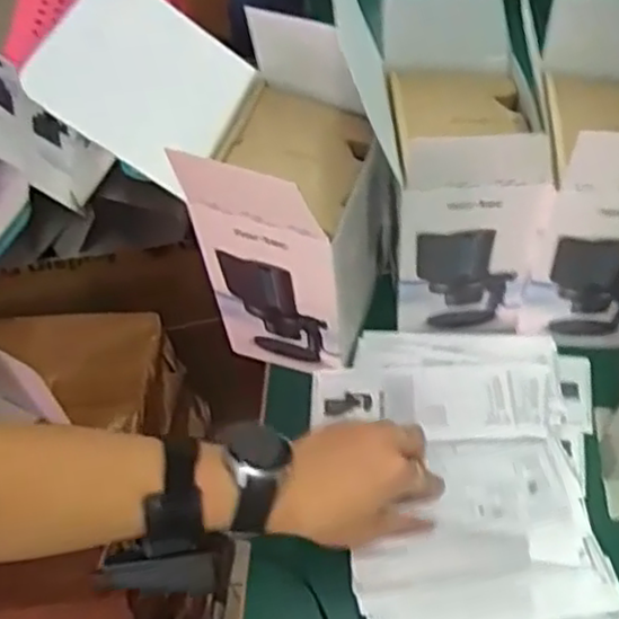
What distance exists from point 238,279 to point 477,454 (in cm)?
24.9

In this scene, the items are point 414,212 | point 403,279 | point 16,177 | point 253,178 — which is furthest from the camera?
point 16,177

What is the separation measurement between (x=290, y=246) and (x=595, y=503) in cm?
35.6

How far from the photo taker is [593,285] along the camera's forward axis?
63.7 cm

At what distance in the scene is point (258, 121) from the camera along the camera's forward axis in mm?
619

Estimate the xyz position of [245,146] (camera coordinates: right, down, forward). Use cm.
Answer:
(-4.8, -12.7, 58.4)

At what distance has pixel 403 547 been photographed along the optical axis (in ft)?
1.979

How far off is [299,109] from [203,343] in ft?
2.031

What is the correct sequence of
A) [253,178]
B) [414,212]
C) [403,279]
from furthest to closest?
[403,279] → [414,212] → [253,178]

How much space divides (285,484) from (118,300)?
2.222 ft

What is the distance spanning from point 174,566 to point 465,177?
1.063 feet

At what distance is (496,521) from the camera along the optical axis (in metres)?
0.584

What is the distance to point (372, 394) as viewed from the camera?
69.2cm

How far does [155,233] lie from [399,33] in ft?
2.186

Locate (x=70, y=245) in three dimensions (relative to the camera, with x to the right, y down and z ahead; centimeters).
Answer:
(-34.9, -9.9, 116.5)

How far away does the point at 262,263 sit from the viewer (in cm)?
58.7

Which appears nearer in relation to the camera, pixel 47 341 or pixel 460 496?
pixel 460 496

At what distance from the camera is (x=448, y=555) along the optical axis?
594 millimetres

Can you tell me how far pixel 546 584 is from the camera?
0.574 m

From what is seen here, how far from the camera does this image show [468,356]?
2.301 ft

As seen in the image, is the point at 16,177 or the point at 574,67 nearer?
the point at 574,67

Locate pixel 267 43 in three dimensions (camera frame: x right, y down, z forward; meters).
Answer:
(-0.032, -0.213, 0.595)

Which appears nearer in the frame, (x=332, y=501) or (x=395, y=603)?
(x=332, y=501)
